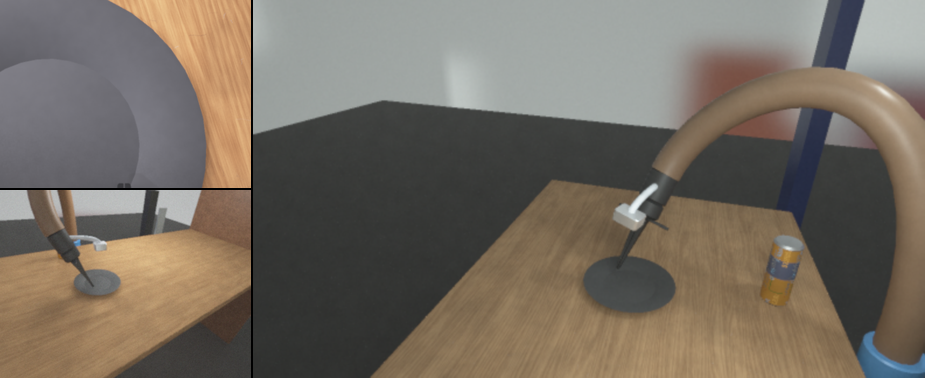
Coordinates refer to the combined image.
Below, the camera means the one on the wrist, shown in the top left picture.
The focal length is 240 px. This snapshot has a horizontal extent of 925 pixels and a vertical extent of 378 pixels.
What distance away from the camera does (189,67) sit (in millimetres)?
169

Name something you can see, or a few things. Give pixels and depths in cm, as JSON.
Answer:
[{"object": "plate", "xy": [24, 134], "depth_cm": 13.4}]

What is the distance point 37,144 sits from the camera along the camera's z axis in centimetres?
13.4

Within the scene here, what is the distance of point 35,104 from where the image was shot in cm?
13.8

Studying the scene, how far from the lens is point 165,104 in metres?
0.15

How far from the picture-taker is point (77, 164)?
138 mm

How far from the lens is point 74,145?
0.456 ft

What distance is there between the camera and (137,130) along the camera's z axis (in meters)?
0.15

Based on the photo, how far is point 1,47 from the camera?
13.4 cm
